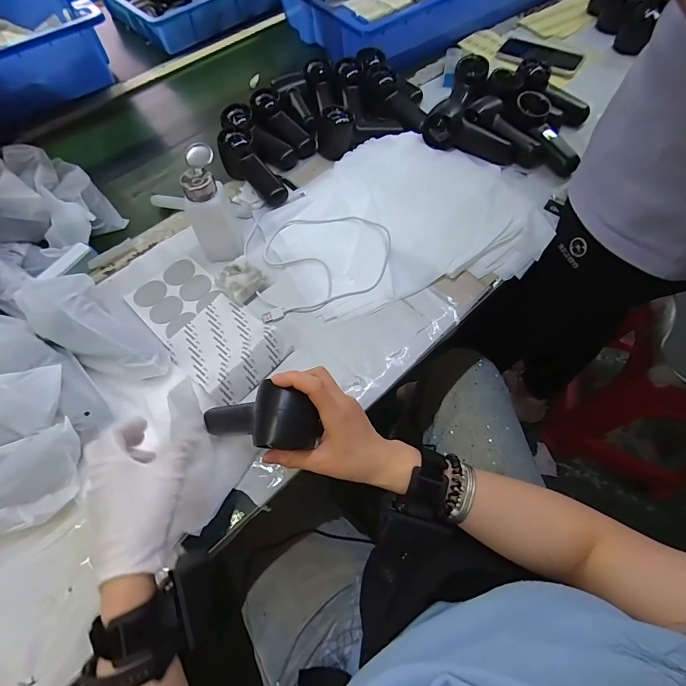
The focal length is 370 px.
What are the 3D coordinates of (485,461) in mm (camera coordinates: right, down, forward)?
(215, 178, 559)

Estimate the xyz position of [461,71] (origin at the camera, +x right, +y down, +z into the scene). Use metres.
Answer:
(0.232, -0.530, 0.723)

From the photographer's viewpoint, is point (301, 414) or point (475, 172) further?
point (475, 172)

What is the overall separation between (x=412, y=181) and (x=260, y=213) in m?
0.25

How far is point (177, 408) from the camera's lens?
1.230 ft

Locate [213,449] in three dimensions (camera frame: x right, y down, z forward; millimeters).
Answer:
(-144, 119, 413)

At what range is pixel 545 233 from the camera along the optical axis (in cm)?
56.3

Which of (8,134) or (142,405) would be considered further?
(8,134)

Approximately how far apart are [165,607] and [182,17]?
120.3 cm

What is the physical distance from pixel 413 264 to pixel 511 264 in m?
0.14

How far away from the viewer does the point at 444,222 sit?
0.56 m

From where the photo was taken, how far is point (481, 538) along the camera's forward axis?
0.37 meters

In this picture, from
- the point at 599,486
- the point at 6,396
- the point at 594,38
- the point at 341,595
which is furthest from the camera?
the point at 599,486

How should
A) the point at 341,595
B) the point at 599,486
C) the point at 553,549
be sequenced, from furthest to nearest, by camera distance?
1. the point at 599,486
2. the point at 341,595
3. the point at 553,549

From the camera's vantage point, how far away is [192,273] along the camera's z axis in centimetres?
54.9

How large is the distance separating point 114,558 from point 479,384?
21.07 inches

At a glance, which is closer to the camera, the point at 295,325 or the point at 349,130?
the point at 295,325

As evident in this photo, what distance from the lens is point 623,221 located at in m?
0.49

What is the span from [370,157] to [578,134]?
40.8 cm

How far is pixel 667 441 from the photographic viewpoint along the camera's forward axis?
132.9 centimetres

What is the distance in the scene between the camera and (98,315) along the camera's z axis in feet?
1.50

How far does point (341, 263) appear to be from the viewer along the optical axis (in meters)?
0.55

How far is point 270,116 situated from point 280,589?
2.579 feet
